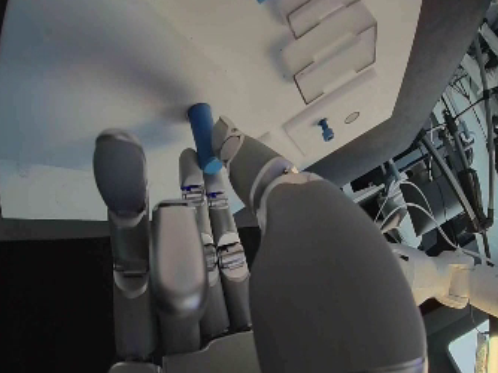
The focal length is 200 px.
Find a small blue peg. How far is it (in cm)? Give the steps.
Pixel: (202, 138)
Endpoints: (197, 103), (213, 173)
Size in the image = √((213 − 197)² + (173 − 103)²) = 72 px
Physical size ≈ 4.4 cm
Depth = focal length × physical size / size in the image = 200 × 4.4 / 72 = 12.2 cm
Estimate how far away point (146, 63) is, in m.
0.09
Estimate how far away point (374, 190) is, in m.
1.48
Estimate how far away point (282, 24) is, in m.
0.11
